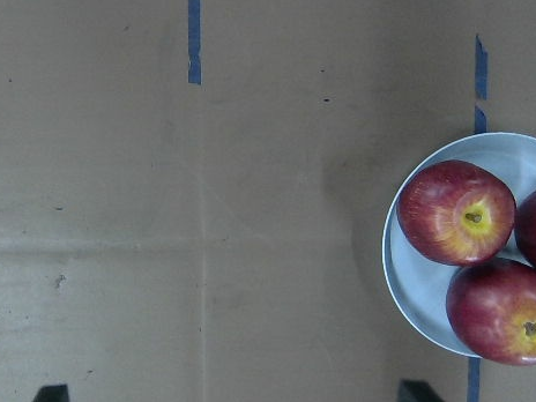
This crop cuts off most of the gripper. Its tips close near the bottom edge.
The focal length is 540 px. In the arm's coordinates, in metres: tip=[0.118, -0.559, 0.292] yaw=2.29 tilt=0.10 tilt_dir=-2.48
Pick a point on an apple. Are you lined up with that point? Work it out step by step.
Apple: at (500, 303)
Going straight down, the gripper lands at: (206, 270)
Error right in the picture ≈ 0.214 m
Error up in the picture ≈ -0.021 m
Picture right, in the arm's axes = (cos(yaw), sin(yaw)) = (cos(2.29), sin(2.29)) = (-0.659, 0.752)
Picture up, in the arm's axes = (-sin(yaw), cos(yaw)) = (-0.752, -0.659)
Move = error right × picture right + error up × picture up = 0.214 × (-0.659, 0.752) + (-0.021) × (-0.752, -0.659) = (-0.125, 0.175) m
Goal = tip + move = (0.118, -0.559) + (-0.125, 0.175) = (-0.007, -0.384) m
Length of the move = √((-0.125)² + 0.175²) = 0.215 m
Lined up (within 0.02 m)? 0.215 ≥ 0.02, so no
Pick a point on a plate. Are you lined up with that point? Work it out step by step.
Plate: at (523, 161)
Going straight down, the gripper lands at: (206, 270)
Error right in the picture ≈ 0.261 m
Error up in the picture ≈ 0.085 m
Picture right, in the arm's axes = (cos(yaw), sin(yaw)) = (cos(2.29), sin(2.29)) = (-0.659, 0.752)
Picture up, in the arm's axes = (-sin(yaw), cos(yaw)) = (-0.752, -0.659)
Move = error right × picture right + error up × picture up = 0.261 × (-0.659, 0.752) + 0.085 × (-0.752, -0.659) = (-0.236, 0.140) m
Goal = tip + move = (0.118, -0.559) + (-0.236, 0.140) = (-0.118, -0.419) m
Length of the move = √((-0.236)² + 0.140²) = 0.274 m
Lined up (within 0.02 m)? 0.274 ≥ 0.02, so no
